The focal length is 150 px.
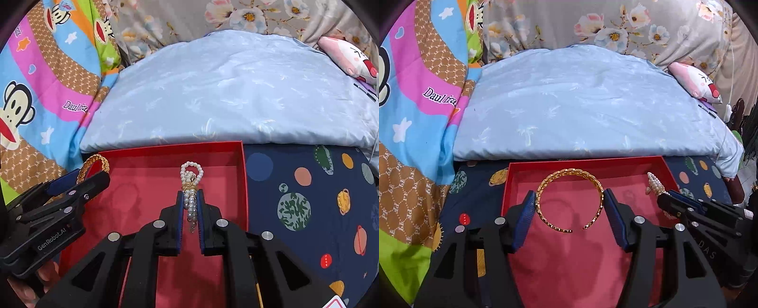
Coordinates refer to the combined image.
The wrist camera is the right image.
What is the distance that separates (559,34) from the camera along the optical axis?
663 mm

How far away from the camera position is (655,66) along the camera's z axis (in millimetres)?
750

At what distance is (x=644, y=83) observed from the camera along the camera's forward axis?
528 mm

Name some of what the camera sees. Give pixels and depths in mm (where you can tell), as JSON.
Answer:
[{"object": "gold bangle", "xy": [570, 201]}, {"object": "red box", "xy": [585, 165], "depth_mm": 202}]

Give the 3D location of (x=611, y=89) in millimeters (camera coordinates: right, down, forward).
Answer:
(130, -199, 405)

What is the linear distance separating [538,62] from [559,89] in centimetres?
35.8

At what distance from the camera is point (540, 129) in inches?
10.02

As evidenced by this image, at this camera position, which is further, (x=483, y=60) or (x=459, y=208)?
(x=483, y=60)

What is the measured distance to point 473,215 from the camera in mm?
173

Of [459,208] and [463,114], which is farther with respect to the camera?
[463,114]

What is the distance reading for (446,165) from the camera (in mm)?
195

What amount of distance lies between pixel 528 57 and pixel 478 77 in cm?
33.4

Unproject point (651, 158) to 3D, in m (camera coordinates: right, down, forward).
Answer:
(0.134, 0.007, 0.210)

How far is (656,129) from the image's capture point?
288 millimetres

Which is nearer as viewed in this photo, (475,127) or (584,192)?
(584,192)

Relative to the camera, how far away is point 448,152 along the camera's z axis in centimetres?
20.0

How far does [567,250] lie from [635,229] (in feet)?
0.41

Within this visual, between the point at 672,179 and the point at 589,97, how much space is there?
26.9cm
